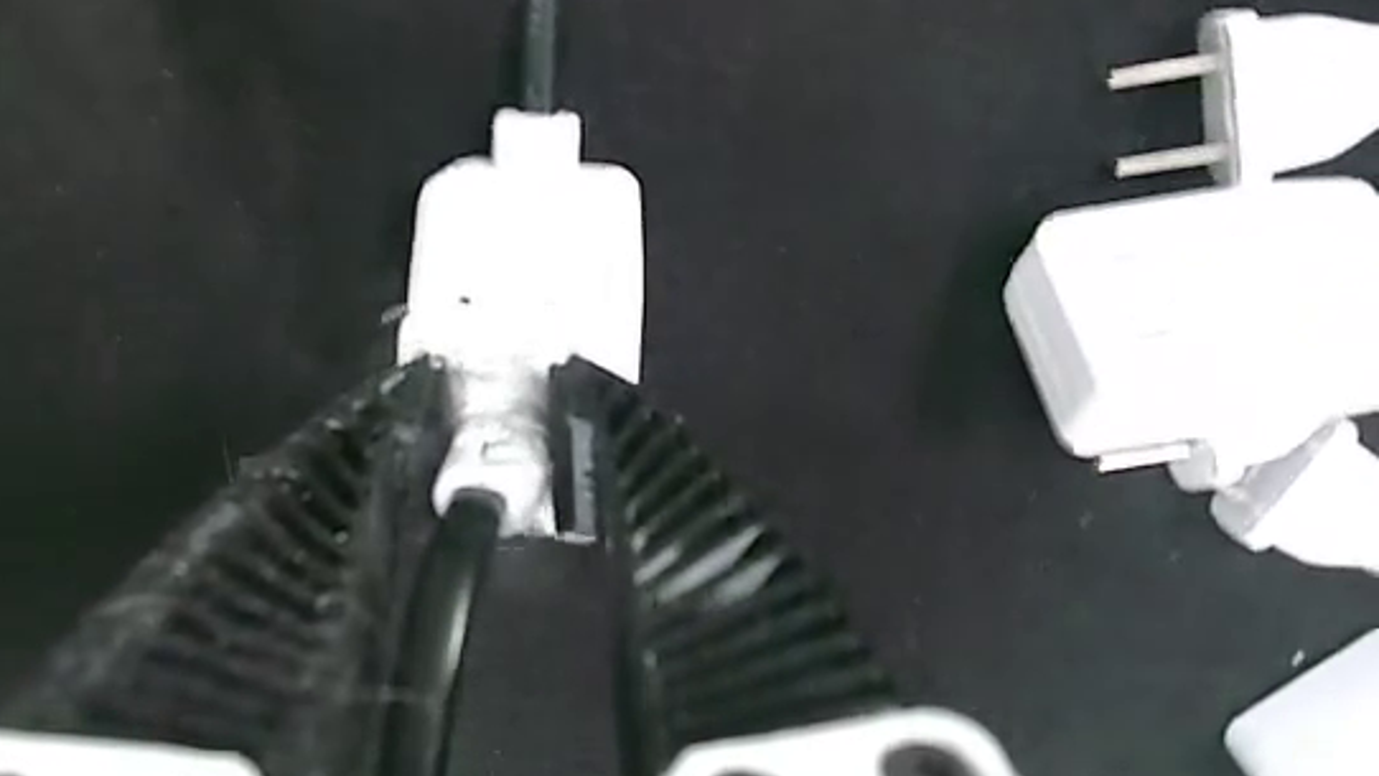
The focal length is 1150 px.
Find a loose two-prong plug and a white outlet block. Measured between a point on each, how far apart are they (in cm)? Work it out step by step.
Loose two-prong plug: at (1273, 85), depth ≈ 14.1 cm
White outlet block: at (1164, 319), depth ≈ 13.8 cm
Offset across the image ≈ 3.2 cm
Depth offset = 14.1 − 13.8 = 0.3 cm
Distance = √(offset across the image² + depth offset²) = √(3.2² + 0.3²) = 3.2 cm
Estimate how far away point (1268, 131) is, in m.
0.143
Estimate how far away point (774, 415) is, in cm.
16.5
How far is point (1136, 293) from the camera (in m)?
0.140
